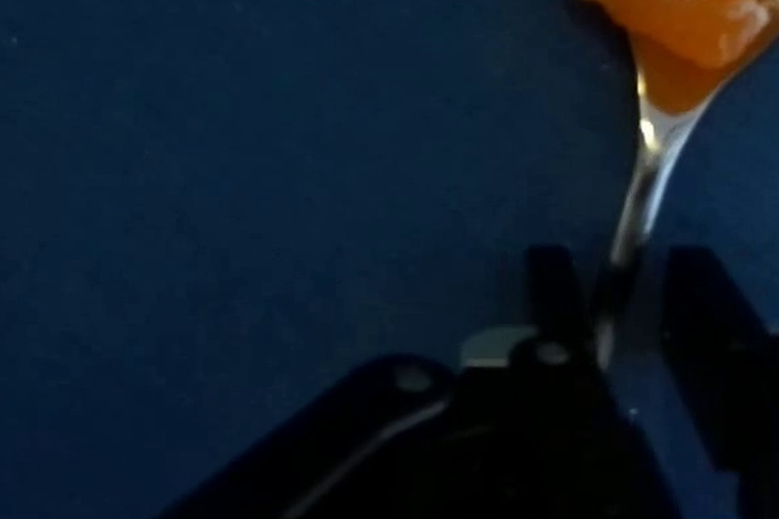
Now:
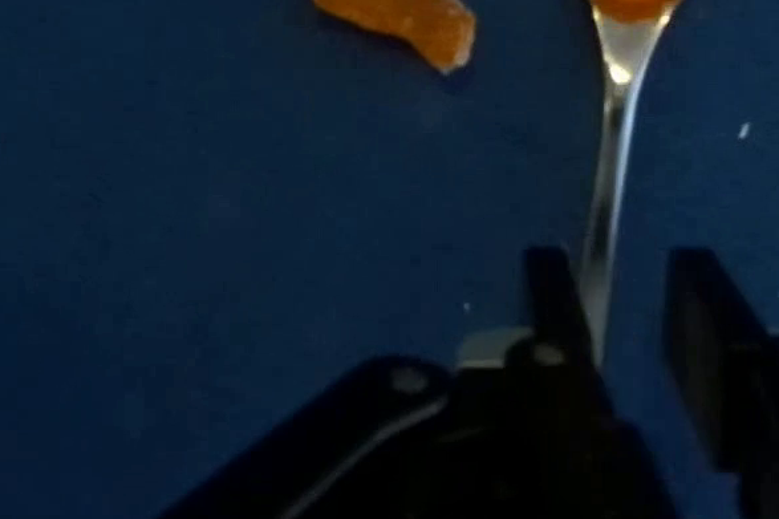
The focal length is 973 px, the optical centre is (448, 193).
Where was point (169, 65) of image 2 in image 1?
[315, 149]
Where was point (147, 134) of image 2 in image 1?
[288, 224]
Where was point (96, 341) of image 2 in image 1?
[222, 450]
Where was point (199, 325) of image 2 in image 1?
hidden
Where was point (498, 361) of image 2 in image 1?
on the gripper
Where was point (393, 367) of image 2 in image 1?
on the gripper
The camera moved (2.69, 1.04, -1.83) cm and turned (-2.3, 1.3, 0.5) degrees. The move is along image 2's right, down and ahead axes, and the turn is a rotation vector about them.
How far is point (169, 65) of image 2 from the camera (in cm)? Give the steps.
Same point in image 1: (315, 149)
Lens distortion: small
With the camera's turn undone = (315, 149) rotated by (2.3, -1.3, -0.5) degrees = (292, 111)
Parallax in x = 292 - 169 = 123 px
Pixels from centre = 292 - 448 = -156 px
Depth = (focal length * move right - pixels from centre * move ahead) / parallax = (973 * 2.69 - (-156) * (-1.83)) / 123 = (2617.37 - 285.48) / 123 = 2331.89 / 123 = 19.0 cm
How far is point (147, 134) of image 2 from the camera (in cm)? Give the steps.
Same point in image 1: (288, 224)
Lens distortion: small
With the camera's turn undone = (288, 224) rotated by (2.3, -1.3, -0.5) degrees = (265, 186)
Parallax in x = 265 - 147 = 118 px
Pixels from centre = 265 - 448 = -183 px
Depth = (focal length * move right - pixels from centre * move ahead) / parallax = (973 * 2.69 - (-183) * (-1.83)) / 118 = (2617.37 - 334.89) / 118 = 2282.48 / 118 = 19.3 cm
